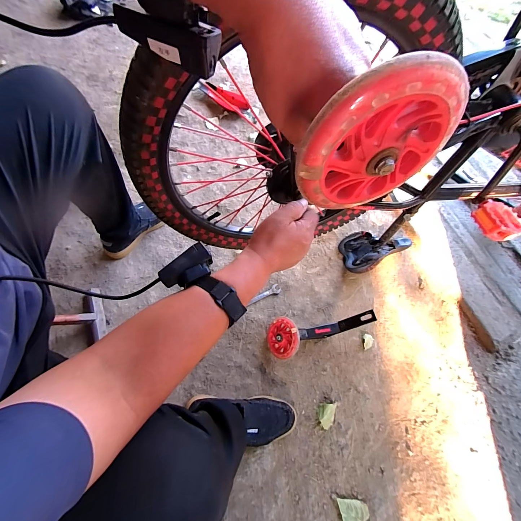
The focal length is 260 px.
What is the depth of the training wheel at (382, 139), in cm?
16.9
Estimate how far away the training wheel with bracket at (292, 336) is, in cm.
72.0
